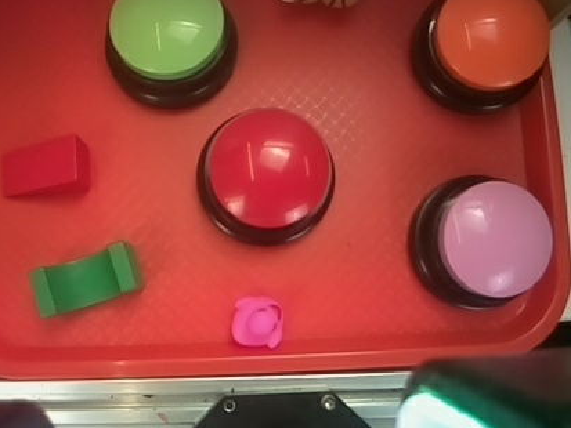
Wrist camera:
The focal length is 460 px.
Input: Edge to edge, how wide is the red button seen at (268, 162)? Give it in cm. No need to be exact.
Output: 8 cm
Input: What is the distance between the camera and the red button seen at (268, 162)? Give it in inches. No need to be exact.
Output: The camera is 11 in from the red button seen at (268, 162).
